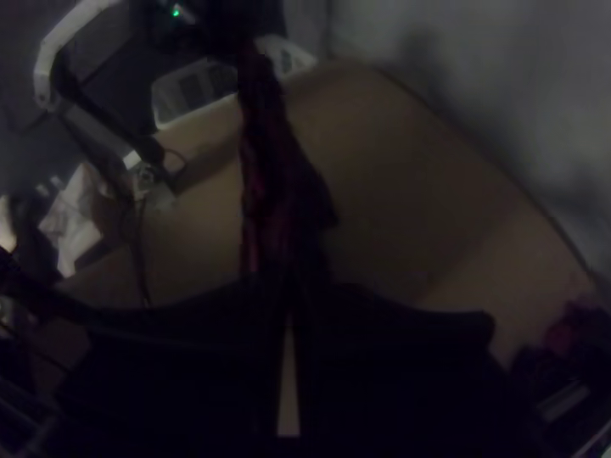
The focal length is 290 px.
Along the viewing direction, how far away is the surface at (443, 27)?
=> about 21.7 in
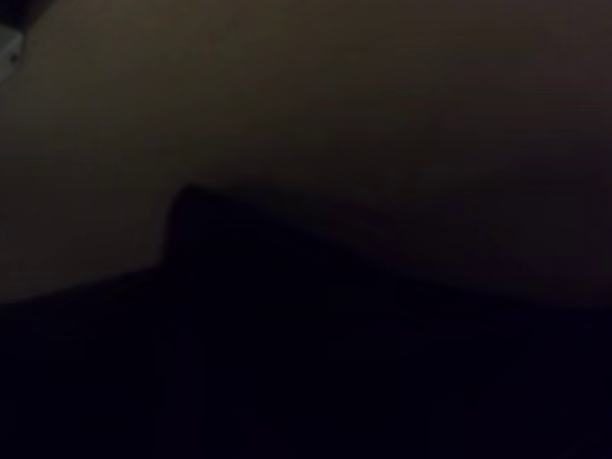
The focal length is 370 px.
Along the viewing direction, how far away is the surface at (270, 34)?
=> about 4.6 in
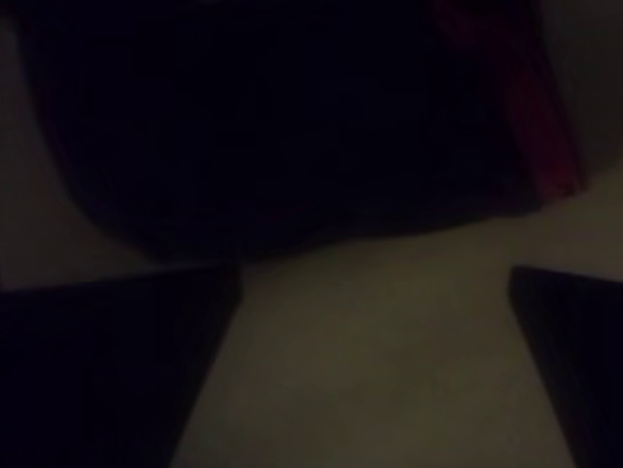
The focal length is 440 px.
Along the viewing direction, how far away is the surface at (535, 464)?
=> about 7.7 in
